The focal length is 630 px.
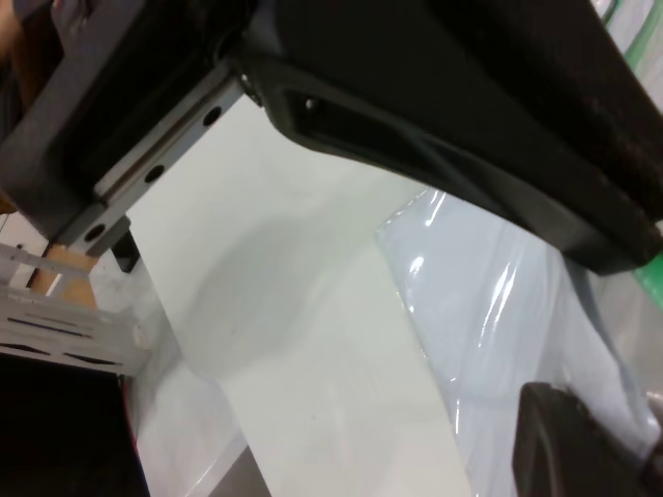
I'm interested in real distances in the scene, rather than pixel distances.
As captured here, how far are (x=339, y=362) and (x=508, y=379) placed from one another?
0.405ft

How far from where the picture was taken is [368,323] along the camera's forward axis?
16.13 inches

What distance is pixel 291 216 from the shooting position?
1.639ft

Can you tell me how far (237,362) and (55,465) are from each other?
0.637 m

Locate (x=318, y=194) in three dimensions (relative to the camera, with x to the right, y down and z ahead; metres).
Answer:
(-0.006, -0.046, 0.484)

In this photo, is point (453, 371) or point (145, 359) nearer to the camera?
point (453, 371)

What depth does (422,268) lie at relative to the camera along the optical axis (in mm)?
391

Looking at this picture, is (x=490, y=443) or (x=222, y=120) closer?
(x=490, y=443)

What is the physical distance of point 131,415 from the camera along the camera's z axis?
1.135 meters

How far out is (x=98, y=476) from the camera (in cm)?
101.0

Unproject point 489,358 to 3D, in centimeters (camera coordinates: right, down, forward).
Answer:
(8.8, 5.6, 34.1)

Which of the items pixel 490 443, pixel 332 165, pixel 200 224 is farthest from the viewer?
pixel 200 224

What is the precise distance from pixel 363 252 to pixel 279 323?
0.091 m

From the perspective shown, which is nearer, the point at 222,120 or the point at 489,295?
the point at 489,295

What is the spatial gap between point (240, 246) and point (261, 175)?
65 millimetres

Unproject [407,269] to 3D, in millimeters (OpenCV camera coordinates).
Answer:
(52, 10, 399)

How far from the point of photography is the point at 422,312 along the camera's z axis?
1.253 ft

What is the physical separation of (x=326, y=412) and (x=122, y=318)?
3.007 ft

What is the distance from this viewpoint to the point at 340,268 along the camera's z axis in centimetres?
44.3

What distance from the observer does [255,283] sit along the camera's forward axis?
50.8cm

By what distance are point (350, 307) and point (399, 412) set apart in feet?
0.272

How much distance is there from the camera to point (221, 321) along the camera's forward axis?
1.724ft

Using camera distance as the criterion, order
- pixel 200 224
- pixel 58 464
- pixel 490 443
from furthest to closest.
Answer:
pixel 58 464
pixel 200 224
pixel 490 443
